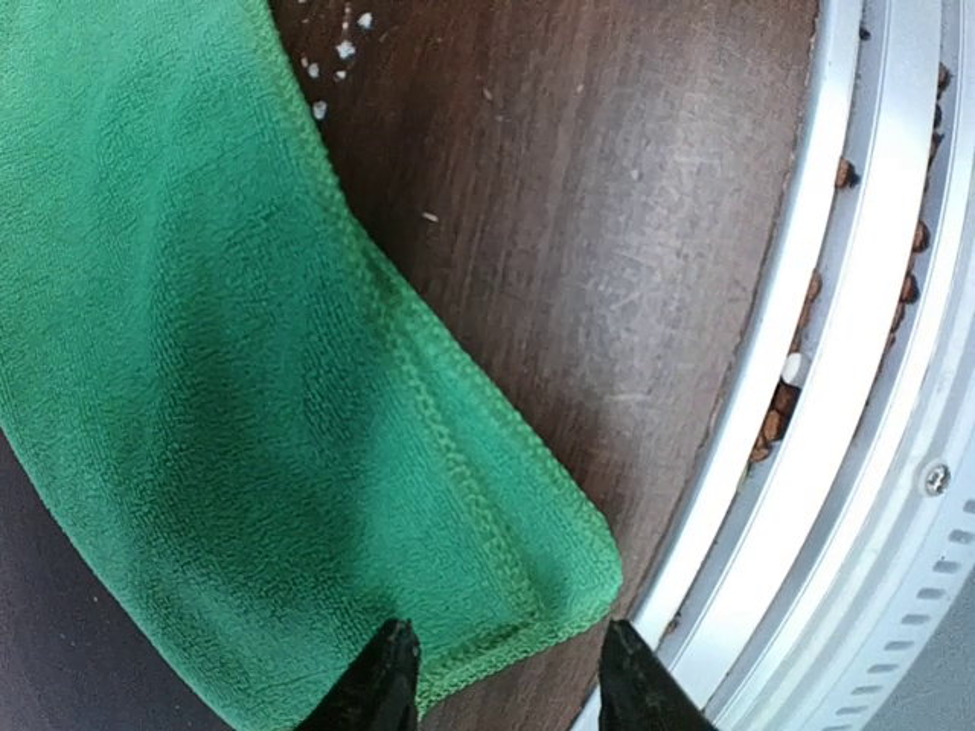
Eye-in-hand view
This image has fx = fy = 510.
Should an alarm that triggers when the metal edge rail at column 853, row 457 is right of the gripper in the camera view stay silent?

no

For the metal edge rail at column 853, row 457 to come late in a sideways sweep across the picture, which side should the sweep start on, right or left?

left

